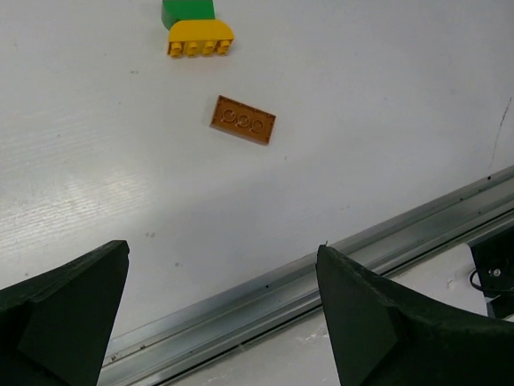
Query: In the camera view, which horizontal direction from the green curved brick at pixel column 176, row 9 is the gripper in?
Result: right
Query: What vertical direction in the picture is the brown lego at pixel column 235, row 117 from the green curved brick at pixel column 176, row 9, up or down?
Result: down
